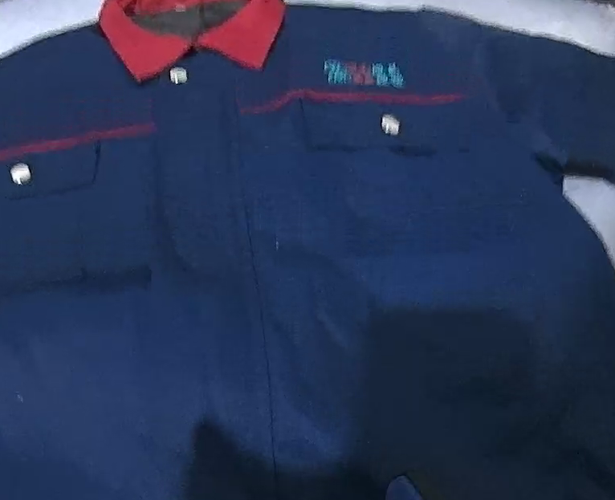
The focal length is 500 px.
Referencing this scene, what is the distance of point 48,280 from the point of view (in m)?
0.280

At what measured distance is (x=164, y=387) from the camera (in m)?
0.245

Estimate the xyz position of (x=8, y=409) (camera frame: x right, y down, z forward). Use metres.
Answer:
(-0.166, 0.087, 0.230)

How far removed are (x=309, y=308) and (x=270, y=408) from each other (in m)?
0.061

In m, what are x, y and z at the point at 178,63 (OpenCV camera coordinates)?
(-0.106, -0.170, 0.413)

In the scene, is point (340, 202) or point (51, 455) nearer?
point (51, 455)

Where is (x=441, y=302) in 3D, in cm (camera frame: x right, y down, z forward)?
(8.2, 2.9, 29.4)

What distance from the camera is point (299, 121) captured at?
38.3 centimetres

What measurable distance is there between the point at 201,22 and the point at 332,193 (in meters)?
0.248

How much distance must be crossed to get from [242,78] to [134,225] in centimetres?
17.7

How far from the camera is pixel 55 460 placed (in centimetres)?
22.0

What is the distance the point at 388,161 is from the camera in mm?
365

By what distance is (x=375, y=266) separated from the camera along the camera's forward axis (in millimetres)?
298

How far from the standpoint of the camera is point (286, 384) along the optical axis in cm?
25.7

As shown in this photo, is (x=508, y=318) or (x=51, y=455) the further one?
(x=508, y=318)

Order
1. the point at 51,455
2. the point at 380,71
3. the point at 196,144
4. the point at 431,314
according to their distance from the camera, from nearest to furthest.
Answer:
the point at 51,455, the point at 431,314, the point at 196,144, the point at 380,71

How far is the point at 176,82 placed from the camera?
0.399 metres

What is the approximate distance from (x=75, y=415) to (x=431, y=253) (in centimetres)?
23.4

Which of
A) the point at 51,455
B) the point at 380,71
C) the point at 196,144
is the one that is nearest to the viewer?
the point at 51,455

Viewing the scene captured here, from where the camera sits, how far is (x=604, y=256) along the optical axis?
13.34 inches

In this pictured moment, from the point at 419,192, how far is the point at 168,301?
0.189 meters

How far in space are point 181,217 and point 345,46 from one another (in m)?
0.257
